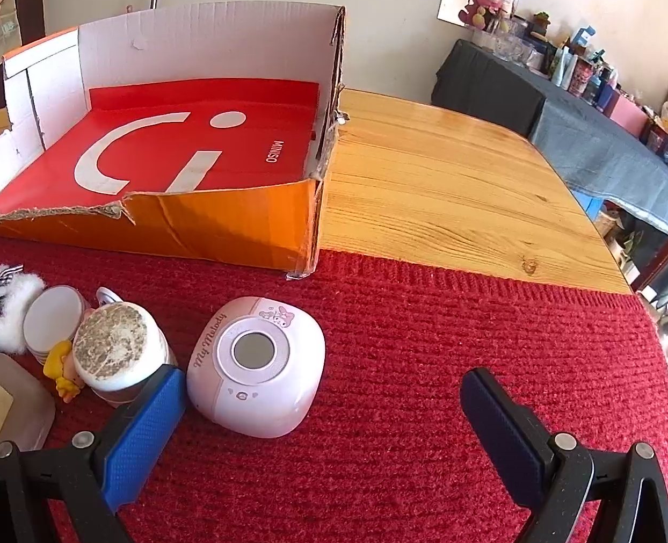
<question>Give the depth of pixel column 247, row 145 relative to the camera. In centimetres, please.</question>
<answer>23.3 cm</answer>
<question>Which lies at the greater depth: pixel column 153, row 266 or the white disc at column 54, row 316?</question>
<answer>Pixel column 153, row 266</answer>
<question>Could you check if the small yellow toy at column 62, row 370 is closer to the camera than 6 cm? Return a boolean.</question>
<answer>False</answer>
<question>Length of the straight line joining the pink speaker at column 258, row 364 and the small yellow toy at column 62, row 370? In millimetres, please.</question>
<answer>80 mm</answer>
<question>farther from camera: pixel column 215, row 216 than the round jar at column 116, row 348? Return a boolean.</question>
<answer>True</answer>
